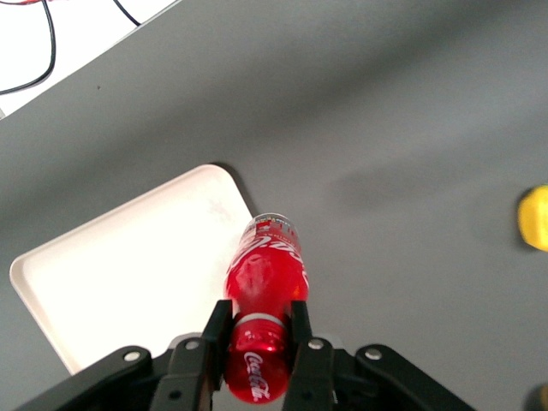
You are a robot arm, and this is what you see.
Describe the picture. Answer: A black gripper is around a red Coca-Cola container beside a cream-white tray on a grey surface, with a yellow object at the right edge and dark cables in the top left corner.
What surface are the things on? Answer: They are on a plain, smooth grey surface.
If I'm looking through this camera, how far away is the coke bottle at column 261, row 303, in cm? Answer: ~14.4 cm
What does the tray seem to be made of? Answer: The tray seems to be made of smooth plastic.
